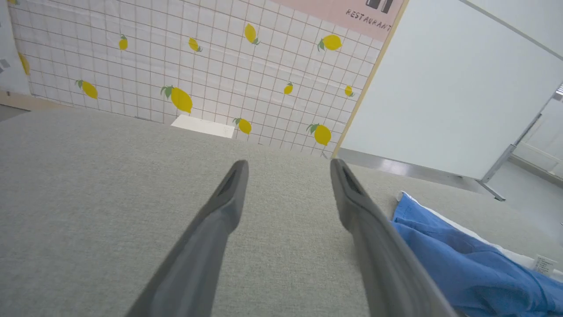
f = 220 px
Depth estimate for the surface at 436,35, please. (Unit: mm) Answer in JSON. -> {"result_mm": 940}
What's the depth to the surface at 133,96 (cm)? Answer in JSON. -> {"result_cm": 82.5}
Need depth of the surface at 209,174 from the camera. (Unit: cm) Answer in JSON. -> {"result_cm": 28.9}
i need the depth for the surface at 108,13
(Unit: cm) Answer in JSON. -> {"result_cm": 67.8}
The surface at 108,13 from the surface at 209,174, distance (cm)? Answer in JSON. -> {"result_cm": 76.7}
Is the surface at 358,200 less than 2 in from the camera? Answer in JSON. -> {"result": false}
